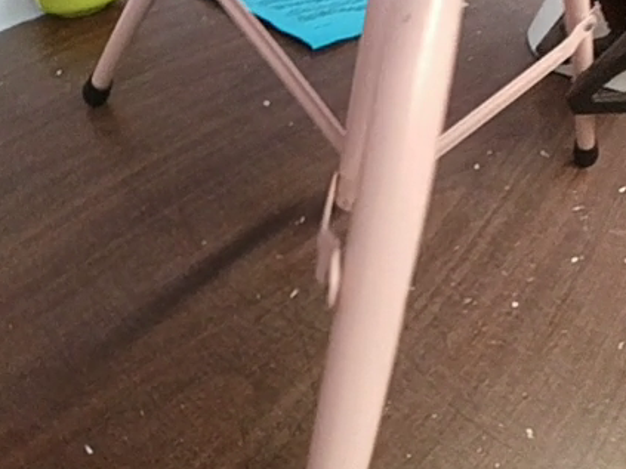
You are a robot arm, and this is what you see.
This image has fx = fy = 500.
In terms of distance to the camera, between pixel <537, 333> and pixel <533, 209> the larger belongs to pixel <533, 209>.
Relative to the camera, pixel <404, 329> sits at a depth of 0.234 m.
Pixel <508, 111> lies at roughly 0.373 m from the camera.
The camera's distance to pixel <268, 82> is greater than its distance to pixel <289, 194> by 0.076 m.
